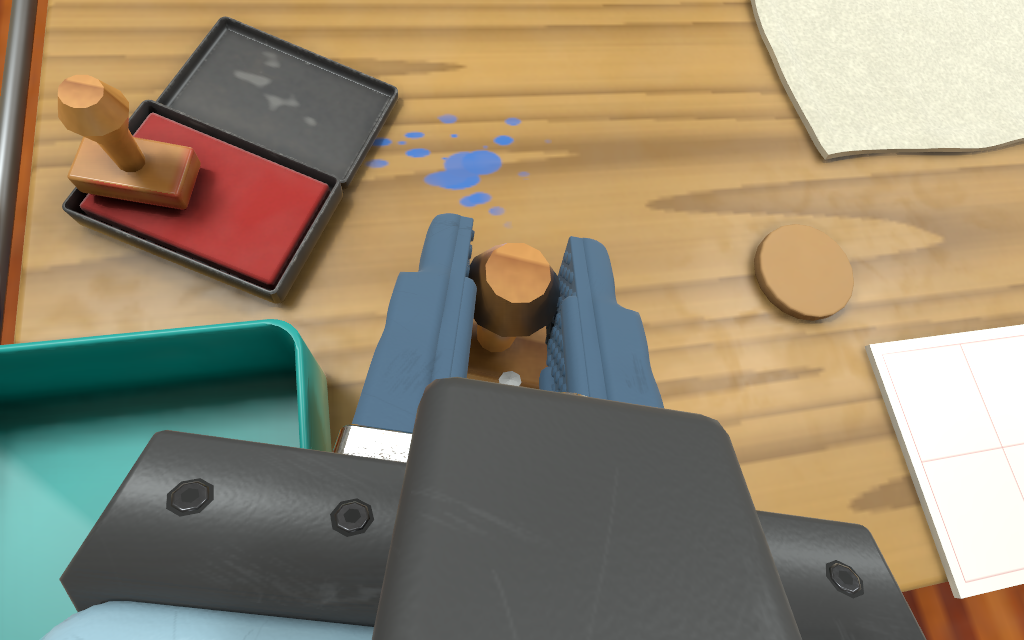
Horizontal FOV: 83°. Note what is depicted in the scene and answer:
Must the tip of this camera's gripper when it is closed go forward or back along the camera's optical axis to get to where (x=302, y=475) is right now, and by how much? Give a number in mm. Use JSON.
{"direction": "back", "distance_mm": 88}

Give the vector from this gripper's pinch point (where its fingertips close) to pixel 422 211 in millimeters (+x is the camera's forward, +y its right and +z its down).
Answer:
(165, -50, -47)

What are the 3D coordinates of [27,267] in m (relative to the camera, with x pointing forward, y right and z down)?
(0.280, -0.234, -0.025)

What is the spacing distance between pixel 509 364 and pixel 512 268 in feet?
0.162

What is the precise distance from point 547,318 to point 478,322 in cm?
1.7

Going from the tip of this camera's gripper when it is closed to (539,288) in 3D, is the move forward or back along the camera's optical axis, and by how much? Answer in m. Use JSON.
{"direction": "back", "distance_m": 0.020}

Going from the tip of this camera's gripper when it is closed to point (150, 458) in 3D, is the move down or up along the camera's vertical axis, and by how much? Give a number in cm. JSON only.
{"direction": "down", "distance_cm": 3.0}

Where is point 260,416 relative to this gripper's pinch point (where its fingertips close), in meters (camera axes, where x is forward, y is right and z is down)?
(0.114, -0.118, 0.059)

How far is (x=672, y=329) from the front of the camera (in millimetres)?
323

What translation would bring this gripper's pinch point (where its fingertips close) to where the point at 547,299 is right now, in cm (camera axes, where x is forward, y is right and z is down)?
(-1.7, 0.9, 0.9)

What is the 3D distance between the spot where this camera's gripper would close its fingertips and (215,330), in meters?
0.126

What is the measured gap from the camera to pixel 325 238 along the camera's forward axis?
30.8cm

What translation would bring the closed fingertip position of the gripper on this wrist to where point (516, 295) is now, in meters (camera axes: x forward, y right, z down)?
(-0.021, 0.001, 0.008)

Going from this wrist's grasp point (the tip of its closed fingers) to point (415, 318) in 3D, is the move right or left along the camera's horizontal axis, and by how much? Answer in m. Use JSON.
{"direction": "left", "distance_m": 0.018}

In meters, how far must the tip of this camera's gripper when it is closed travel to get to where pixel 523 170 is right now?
0.198

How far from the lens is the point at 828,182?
14.72 inches

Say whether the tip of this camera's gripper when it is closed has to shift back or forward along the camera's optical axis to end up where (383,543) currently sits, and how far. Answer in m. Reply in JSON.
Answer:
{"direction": "back", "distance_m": 0.093}

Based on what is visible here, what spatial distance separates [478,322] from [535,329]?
0.014m

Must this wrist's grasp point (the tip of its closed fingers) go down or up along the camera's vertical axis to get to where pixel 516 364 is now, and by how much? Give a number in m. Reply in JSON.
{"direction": "down", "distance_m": 0.027}

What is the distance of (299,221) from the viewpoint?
29.4 centimetres
